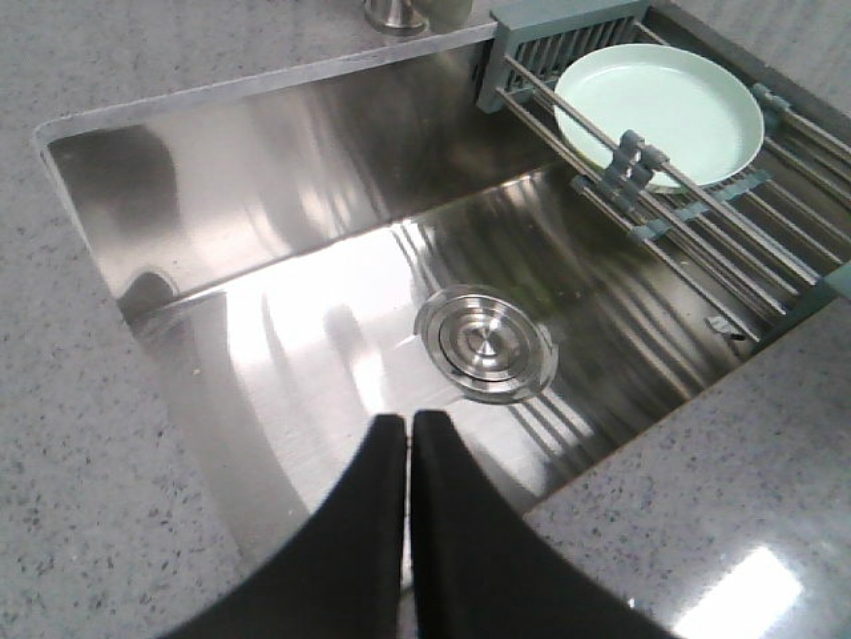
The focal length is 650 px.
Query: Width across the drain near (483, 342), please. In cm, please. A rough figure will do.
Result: 14 cm
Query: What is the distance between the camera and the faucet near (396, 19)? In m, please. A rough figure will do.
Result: 0.54 m
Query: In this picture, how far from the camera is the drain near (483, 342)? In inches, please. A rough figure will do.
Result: 24 in
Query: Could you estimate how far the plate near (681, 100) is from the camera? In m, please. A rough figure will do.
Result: 0.64 m
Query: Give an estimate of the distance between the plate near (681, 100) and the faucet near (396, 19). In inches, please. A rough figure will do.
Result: 12 in
